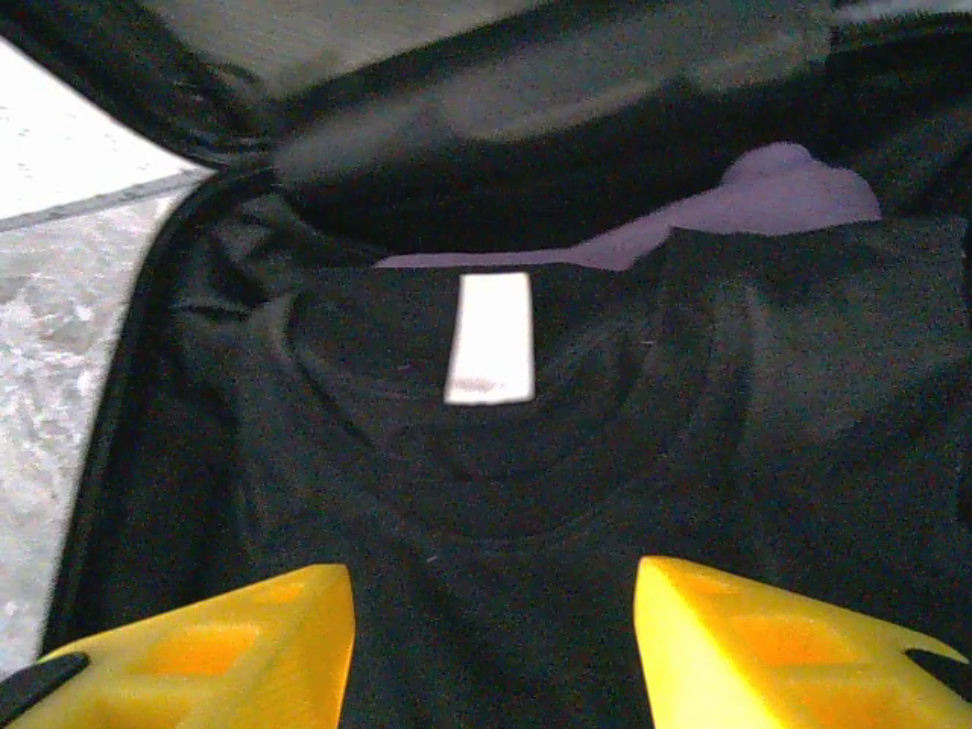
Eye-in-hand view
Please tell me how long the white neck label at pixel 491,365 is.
4.7 cm
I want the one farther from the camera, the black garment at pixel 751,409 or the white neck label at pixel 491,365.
The white neck label
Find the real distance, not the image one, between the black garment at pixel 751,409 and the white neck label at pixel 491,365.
8.6 cm
